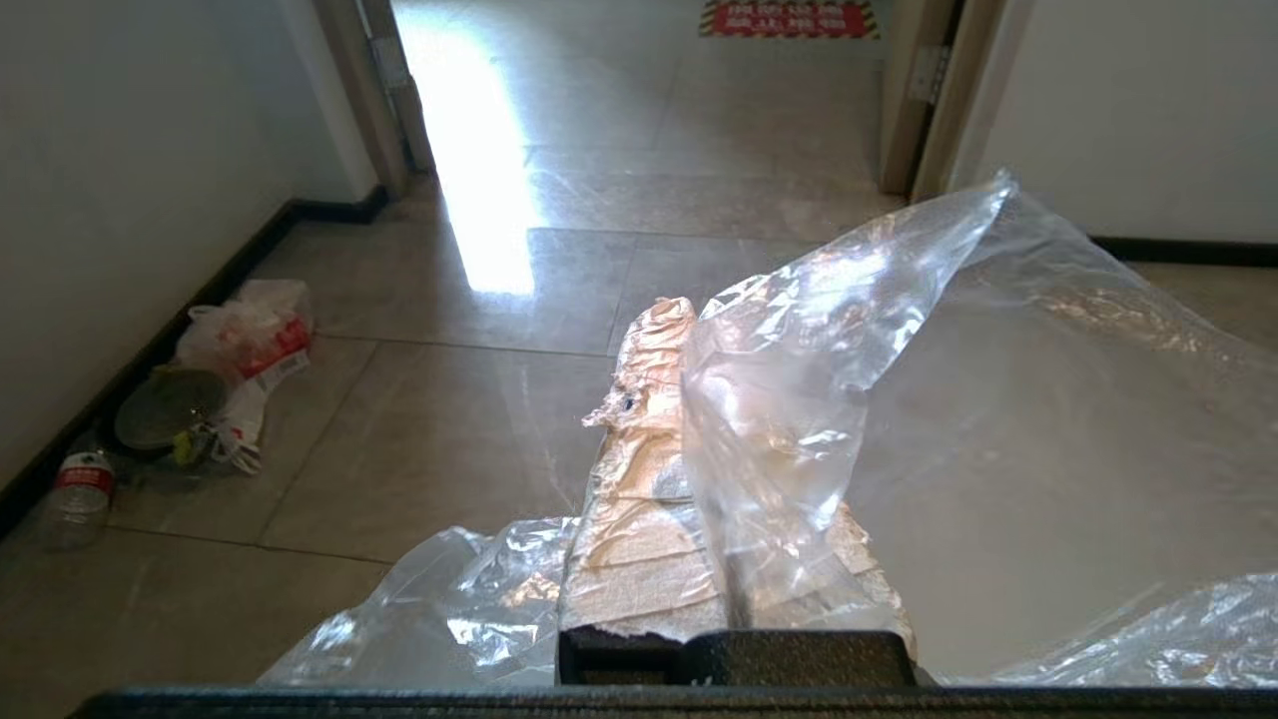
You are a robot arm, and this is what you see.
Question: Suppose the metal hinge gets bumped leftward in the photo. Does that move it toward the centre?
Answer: yes

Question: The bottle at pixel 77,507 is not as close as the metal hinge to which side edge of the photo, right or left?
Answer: right

